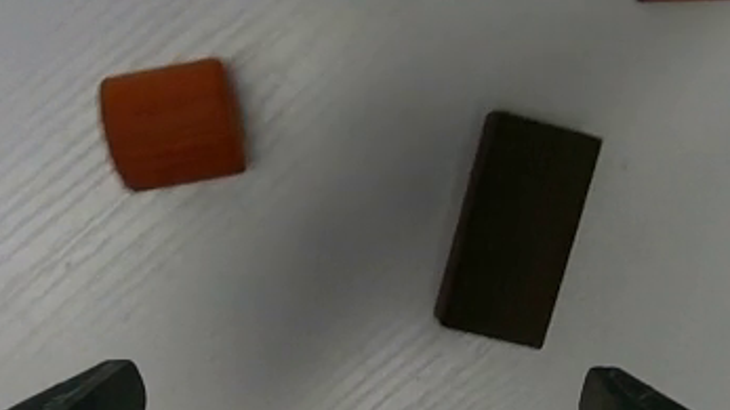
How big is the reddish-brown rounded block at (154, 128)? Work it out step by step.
Physical size ≈ 3.0 cm
Opposite edges: (107, 138), (239, 113)
Size in pixels = √((239 − 107)² + (138 − 113)²) = 134 px
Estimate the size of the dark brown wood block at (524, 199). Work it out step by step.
Physical size ≈ 5.6 cm
Opposite edges: (487, 335), (545, 125)
Size in pixels = √((545 − 487)² + (335 − 125)²) = 218 px
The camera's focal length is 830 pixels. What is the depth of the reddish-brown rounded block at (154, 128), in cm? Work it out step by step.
Depth = focal length × physical size / size in pixels = 830 × 3.0 / 134 = 18.6 cm
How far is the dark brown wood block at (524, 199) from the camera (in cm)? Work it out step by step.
Depth = focal length × physical size / size in pixels = 830 × 5.6 / 218 = 21.3 cm
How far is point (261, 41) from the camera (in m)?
0.212
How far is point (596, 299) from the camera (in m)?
0.234
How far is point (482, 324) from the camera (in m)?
0.216
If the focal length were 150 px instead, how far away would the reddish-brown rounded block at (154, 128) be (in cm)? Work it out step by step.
Depth = focal length × physical size / size in pixels = 150 × 3.0 / 134 = 3.4 cm
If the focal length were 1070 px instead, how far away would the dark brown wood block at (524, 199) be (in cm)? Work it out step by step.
Depth = focal length × physical size / size in pixels = 1070 × 5.6 / 218 = 27.5 cm
